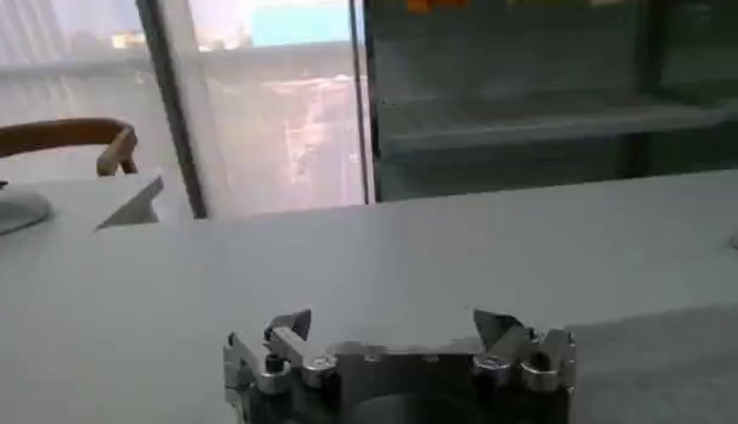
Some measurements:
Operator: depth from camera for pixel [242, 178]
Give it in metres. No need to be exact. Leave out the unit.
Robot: 1.6
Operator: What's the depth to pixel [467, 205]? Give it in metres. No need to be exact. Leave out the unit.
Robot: 0.4
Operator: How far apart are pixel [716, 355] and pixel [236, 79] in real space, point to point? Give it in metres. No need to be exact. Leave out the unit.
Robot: 1.5
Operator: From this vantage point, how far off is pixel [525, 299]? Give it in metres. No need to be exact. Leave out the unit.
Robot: 0.3
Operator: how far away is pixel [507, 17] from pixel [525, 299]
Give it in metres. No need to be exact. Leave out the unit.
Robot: 1.2
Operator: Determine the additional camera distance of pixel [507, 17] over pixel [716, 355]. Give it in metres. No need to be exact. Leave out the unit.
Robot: 1.0
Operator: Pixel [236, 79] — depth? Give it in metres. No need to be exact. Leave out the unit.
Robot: 1.5
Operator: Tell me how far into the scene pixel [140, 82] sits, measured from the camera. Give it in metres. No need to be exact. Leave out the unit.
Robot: 1.5
